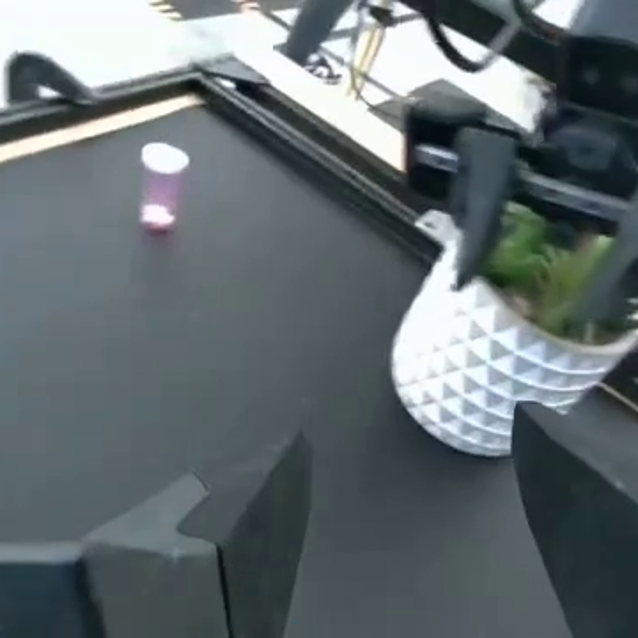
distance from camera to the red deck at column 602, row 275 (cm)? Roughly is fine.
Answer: not in frame
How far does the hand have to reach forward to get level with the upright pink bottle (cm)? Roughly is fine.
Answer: 33 centimetres
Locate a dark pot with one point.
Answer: not in view
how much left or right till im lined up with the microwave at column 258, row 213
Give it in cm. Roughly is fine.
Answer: no microwave visible
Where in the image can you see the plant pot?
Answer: column 497, row 369
